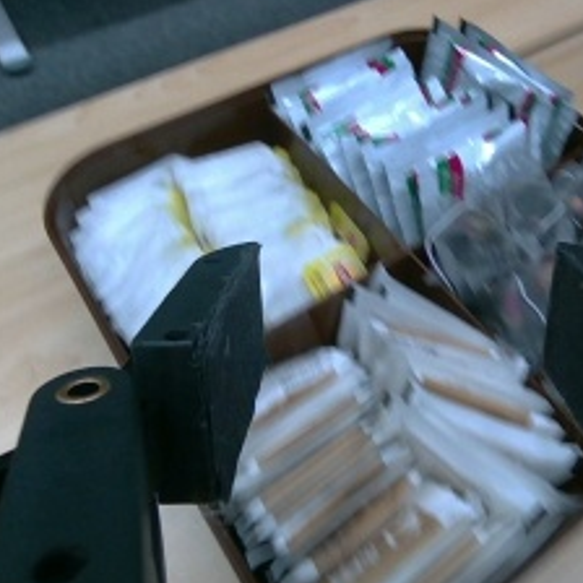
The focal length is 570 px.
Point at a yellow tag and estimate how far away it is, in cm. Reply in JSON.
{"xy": [334, 269], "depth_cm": 27.8}
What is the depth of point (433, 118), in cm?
29.1
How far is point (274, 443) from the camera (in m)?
0.207
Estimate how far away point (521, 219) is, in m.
0.259
